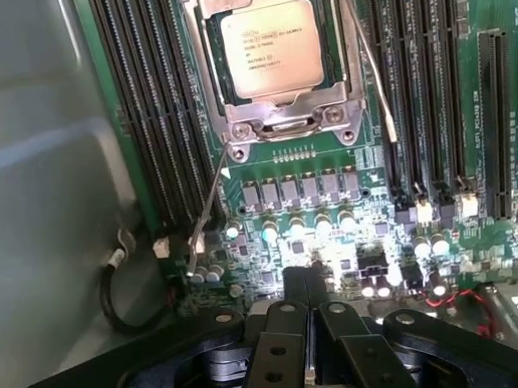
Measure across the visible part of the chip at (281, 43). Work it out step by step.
Physical size ≈ 4.2 cm
Edges: (225, 53), (318, 37)
Size in pixels = √((318 - 225)² + (53 - 37)²) = 94 px
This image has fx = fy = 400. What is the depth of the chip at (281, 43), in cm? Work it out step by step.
Distance from the camera = focal length · physical size / size in pixels = 400 · 4.2 / 94 = 17.9 cm
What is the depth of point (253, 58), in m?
0.18
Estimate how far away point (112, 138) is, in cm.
20.9
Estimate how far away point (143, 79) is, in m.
0.19
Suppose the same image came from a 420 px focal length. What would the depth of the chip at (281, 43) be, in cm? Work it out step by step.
Distance from the camera = focal length · physical size / size in pixels = 420 · 4.2 / 94 = 18.8 cm
